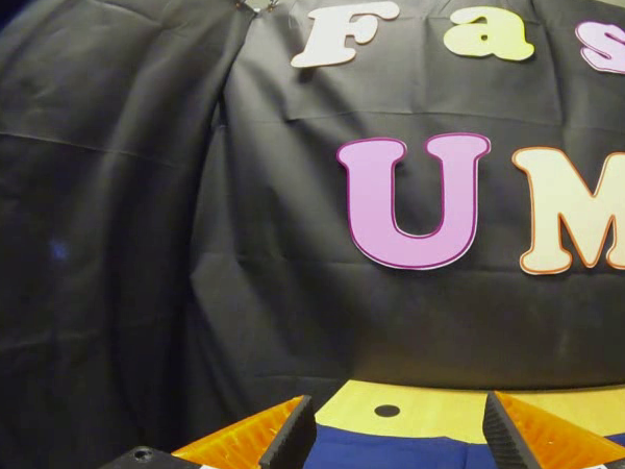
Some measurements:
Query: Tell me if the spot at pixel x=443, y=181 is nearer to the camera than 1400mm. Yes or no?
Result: Yes
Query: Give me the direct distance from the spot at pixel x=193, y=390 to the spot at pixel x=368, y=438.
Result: I get 623mm.
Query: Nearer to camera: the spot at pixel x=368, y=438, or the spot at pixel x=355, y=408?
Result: The spot at pixel x=368, y=438, by the look of it.
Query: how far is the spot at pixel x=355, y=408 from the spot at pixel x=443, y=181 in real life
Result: It's about 572mm.
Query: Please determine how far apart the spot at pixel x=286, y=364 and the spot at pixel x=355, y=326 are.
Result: approx 243mm
